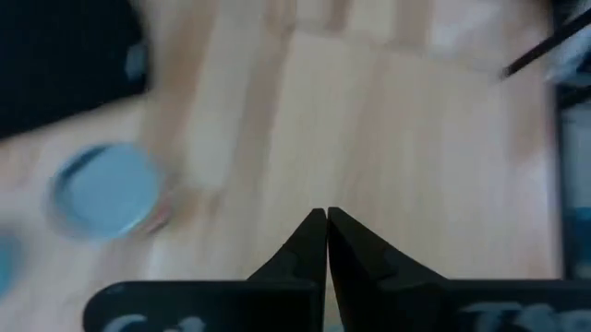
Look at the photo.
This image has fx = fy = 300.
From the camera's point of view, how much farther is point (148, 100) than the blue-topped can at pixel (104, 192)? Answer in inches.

2.6 inches.

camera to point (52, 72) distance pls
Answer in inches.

9.6 inches.

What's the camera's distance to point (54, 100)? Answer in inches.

9.5 inches.

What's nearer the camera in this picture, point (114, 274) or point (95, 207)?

Point (95, 207).

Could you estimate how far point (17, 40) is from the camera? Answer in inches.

9.7 inches.

